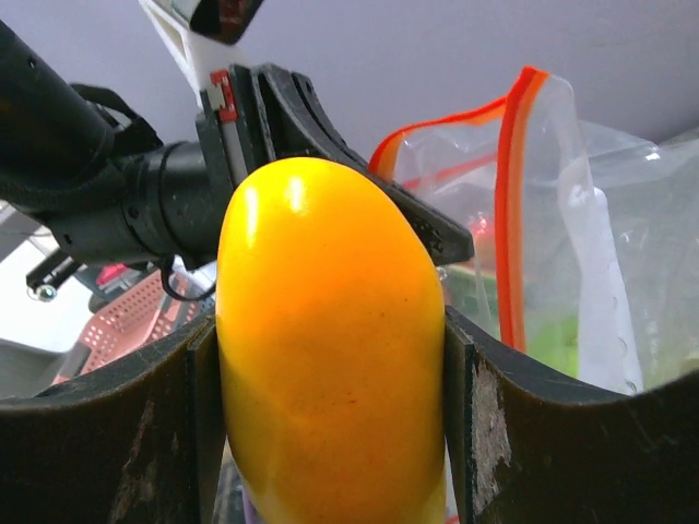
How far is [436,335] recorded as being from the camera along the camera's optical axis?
0.118m

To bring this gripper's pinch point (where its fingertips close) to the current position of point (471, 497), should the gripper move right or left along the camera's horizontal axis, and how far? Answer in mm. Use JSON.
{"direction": "right", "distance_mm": 30}

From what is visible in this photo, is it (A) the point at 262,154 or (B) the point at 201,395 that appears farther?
(A) the point at 262,154

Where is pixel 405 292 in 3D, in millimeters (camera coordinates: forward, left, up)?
(112, -12, -9)

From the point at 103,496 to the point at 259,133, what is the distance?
0.139 m

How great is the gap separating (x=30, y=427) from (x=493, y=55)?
0.558m

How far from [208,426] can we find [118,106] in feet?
0.719

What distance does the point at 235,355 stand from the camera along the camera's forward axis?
11.1 centimetres

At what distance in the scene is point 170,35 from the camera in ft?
0.563

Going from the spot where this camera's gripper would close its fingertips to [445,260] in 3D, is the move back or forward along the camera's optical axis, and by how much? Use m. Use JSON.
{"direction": "forward", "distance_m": 0.050}

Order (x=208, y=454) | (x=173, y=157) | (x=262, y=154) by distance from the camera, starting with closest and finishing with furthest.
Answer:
(x=208, y=454) → (x=262, y=154) → (x=173, y=157)

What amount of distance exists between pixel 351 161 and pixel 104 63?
0.557 meters

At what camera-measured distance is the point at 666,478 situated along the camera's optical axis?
0.054 meters

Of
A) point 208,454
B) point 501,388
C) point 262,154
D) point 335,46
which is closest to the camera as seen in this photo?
point 501,388

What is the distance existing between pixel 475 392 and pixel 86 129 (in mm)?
186

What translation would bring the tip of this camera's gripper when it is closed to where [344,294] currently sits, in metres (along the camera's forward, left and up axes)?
(-0.044, 0.000, 0.008)

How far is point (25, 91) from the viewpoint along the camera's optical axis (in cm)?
15.7

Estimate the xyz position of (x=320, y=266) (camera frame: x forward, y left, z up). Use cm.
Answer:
(10.6, 0.9, -0.2)

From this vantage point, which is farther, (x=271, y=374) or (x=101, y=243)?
(x=101, y=243)

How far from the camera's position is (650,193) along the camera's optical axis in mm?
472

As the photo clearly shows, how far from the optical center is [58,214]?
0.687 feet

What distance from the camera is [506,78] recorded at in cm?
52.4

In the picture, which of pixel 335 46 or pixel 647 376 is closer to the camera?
pixel 647 376

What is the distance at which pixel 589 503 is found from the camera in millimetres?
69

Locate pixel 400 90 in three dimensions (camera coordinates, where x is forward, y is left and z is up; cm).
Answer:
(53.6, -5.3, 21.1)

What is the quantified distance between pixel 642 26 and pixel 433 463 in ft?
1.890

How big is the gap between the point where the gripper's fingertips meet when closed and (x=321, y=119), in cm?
10.2
